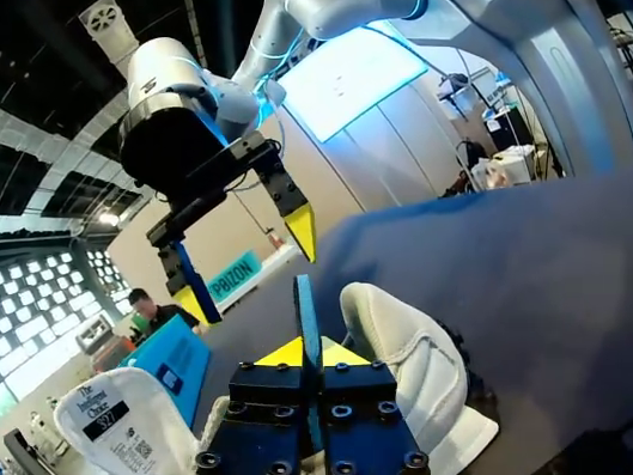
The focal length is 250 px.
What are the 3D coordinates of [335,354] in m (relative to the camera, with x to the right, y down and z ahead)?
(0.008, 0.048, 0.096)

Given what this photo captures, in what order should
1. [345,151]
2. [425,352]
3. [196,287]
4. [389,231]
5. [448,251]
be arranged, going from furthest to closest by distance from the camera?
[345,151], [389,231], [448,251], [196,287], [425,352]

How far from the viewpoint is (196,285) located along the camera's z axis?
17.7cm

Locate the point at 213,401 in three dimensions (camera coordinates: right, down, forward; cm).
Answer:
(-17.6, 28.1, 34.2)

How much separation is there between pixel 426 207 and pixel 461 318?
1.164 feet

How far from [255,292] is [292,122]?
1722 millimetres

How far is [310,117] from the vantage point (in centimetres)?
182.1

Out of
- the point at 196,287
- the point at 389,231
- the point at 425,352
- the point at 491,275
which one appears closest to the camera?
the point at 425,352

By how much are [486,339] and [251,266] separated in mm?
1680

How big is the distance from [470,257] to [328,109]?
5.881 ft

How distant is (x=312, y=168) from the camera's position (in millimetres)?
2194

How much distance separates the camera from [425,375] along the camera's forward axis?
0.09 m

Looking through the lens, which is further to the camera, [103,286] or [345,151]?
[103,286]

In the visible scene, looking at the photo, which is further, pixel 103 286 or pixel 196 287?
pixel 103 286

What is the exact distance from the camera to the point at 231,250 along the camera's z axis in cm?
221.6

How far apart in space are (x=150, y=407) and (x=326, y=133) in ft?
6.44

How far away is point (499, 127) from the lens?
1733 mm

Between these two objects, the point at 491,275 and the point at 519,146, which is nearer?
the point at 491,275

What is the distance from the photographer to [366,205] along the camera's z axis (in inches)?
91.38

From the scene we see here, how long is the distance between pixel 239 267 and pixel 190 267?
1578 mm

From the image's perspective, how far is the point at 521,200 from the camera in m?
0.27

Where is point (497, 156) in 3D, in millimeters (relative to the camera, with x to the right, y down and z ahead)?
(1658, -753, 1803)

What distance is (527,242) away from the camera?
0.20m
